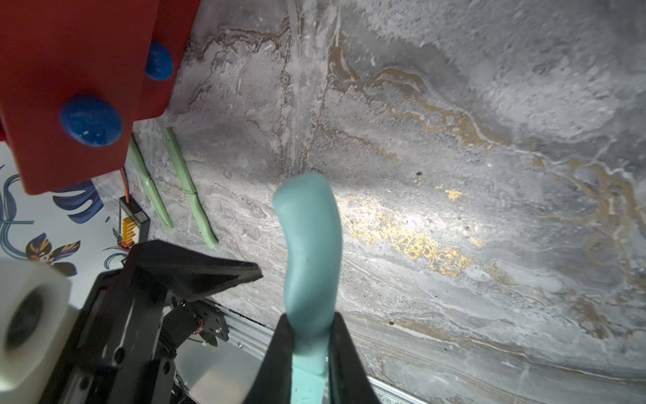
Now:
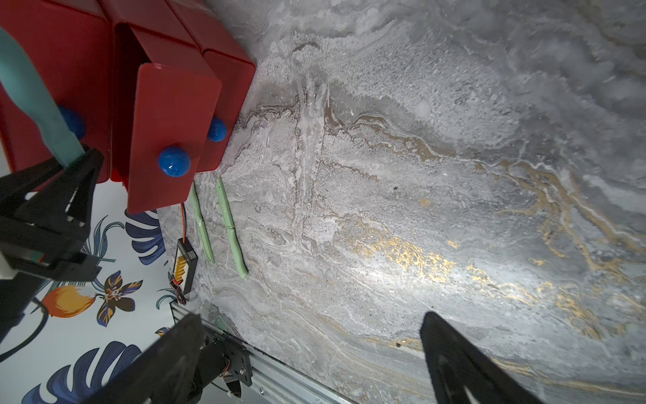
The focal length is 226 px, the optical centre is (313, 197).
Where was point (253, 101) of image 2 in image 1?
[212, 18]
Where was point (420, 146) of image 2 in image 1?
[465, 124]
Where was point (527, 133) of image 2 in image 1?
[618, 129]
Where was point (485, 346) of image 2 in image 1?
[483, 333]
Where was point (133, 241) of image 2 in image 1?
[55, 197]
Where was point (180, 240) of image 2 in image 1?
[122, 199]
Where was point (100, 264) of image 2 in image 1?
[11, 226]
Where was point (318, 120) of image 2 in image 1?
[319, 64]
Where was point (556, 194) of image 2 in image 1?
[622, 206]
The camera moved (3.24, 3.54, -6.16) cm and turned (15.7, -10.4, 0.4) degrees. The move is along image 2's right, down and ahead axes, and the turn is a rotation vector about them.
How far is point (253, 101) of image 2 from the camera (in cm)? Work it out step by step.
Same point in image 1: (212, 18)
Lens distortion: small, but non-square pixels can throw off triangulation
Estimated depth ≈ 31.6 cm
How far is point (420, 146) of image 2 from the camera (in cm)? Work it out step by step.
Same point in image 1: (465, 124)
Lens distortion: small
Without the rotation = (465, 124) rotated by (-15.7, 10.4, -0.4) degrees = (522, 181)
Parallax in x = 522 - 420 = 102 px
Pixels from centre = 522 - 313 = 209 px
Depth = (focal length * move right - pixels from centre * move ahead) / parallax = (226 * 3.24 - 209 * (-6.16)) / 102 = (732.24 - (-1287.44)) / 102 = 2019.68 / 102 = 19.8 cm
